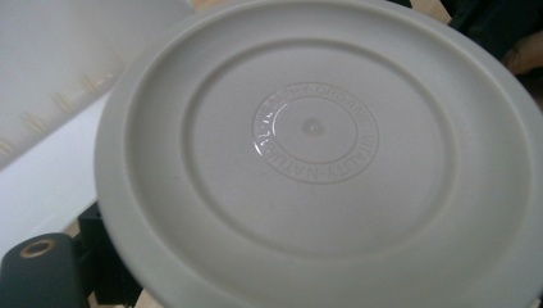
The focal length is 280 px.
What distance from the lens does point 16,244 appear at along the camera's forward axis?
0.17m

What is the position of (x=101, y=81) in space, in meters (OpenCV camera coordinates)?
(-0.144, -0.062, 0.235)

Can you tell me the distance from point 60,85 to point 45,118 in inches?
1.11

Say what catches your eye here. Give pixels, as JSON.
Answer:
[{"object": "pale round lid", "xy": [314, 154]}]

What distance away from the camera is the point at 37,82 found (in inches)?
7.90

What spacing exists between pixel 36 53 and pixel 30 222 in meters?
0.12

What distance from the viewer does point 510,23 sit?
0.16 meters

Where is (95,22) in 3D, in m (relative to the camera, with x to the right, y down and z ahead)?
(-0.137, -0.102, 0.214)

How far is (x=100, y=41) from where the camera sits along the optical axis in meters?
0.22

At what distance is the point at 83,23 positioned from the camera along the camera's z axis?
20.9cm

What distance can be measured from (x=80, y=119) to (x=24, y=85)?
4.1 centimetres

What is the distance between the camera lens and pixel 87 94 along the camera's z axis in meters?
0.23

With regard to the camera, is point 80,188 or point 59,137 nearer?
point 80,188

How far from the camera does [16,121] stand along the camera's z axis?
7.82 inches

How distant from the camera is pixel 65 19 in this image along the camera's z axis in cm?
20.0

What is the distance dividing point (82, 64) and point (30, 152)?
7.7 cm
